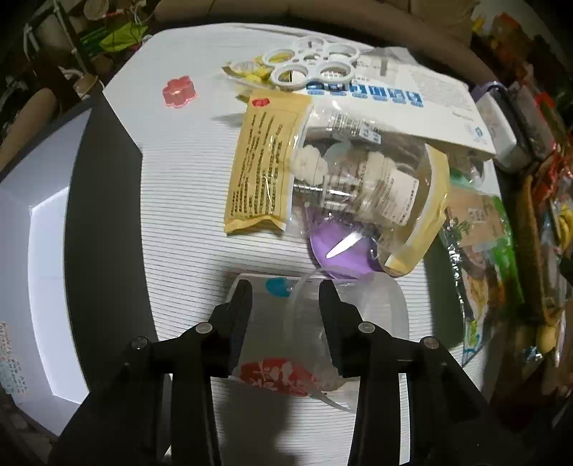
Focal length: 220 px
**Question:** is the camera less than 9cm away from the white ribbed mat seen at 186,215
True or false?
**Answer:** false

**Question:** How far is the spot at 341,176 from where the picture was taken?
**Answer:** 17.8cm

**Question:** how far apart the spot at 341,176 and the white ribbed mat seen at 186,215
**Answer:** 16.1cm

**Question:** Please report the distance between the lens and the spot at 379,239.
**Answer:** 19.3cm

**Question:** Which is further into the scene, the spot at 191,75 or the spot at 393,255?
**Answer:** the spot at 191,75

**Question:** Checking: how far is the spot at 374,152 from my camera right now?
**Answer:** 17.5cm

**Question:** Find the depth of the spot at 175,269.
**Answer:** 20.4cm

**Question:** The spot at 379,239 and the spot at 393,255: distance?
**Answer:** 2.0cm

